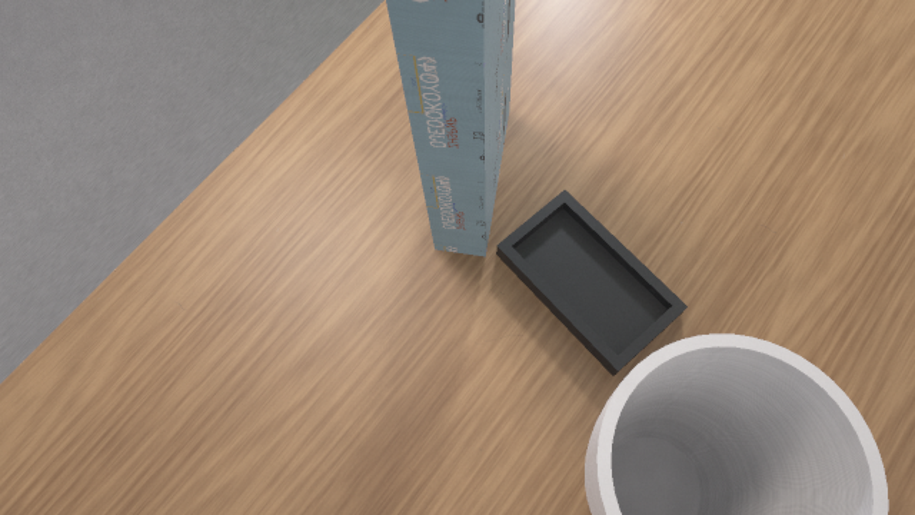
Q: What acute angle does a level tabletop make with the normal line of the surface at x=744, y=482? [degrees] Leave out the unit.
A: 10
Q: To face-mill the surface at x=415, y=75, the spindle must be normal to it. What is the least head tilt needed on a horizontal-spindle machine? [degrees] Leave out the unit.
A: 0
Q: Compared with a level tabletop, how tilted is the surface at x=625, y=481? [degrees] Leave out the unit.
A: 0
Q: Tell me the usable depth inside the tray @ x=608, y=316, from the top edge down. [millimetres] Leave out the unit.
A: 8
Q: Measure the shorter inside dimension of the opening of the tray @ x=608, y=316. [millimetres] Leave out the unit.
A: 41
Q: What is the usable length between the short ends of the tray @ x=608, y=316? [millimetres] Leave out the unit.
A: 83
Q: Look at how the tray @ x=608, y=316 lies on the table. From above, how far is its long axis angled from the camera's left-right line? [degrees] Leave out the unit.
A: 49
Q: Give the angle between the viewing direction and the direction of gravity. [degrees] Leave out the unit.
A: 22
